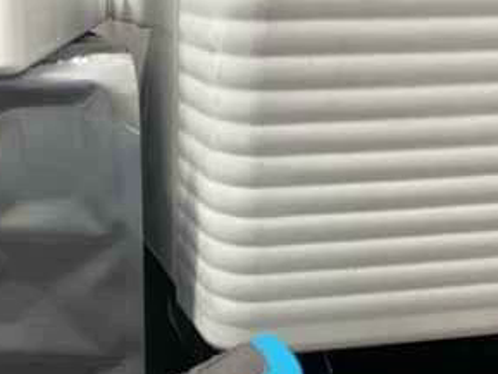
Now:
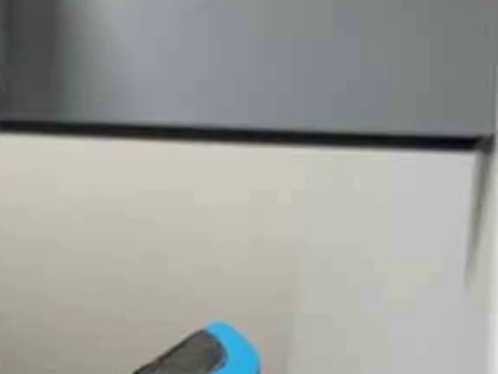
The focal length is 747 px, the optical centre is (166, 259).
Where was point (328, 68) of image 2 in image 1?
out of view
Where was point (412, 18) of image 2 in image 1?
out of view
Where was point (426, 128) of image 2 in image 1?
out of view
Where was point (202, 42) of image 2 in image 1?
out of view
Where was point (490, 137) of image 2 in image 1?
out of view
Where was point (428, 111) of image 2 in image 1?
out of view
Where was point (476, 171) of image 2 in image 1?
out of view
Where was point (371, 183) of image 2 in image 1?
out of view
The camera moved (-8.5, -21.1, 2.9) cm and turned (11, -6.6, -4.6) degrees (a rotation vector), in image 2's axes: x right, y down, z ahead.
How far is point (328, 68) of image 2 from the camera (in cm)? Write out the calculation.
Match in image 1: out of view, so can't triangulate
Depth ~ 18.1 cm
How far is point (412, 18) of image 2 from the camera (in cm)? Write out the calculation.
Match in image 1: out of view, so can't triangulate
Depth ~ 17.8 cm
